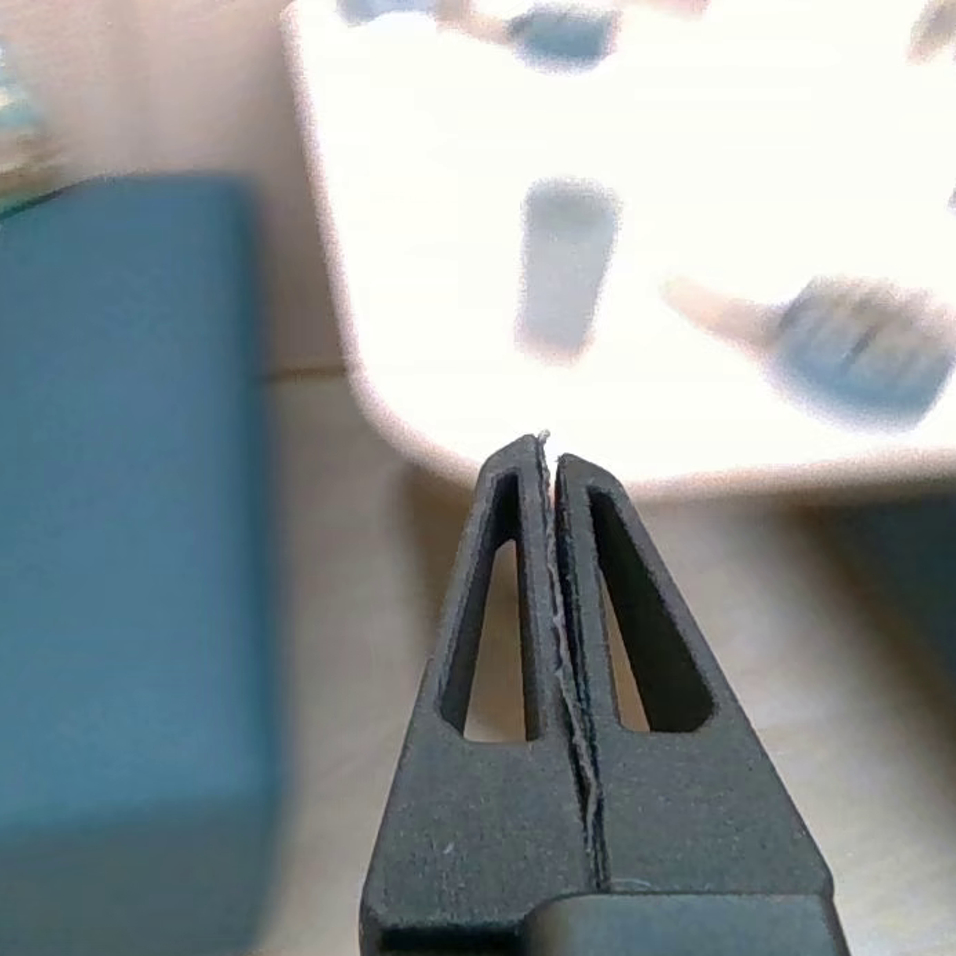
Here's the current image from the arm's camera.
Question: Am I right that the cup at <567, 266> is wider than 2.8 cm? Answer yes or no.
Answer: Yes.

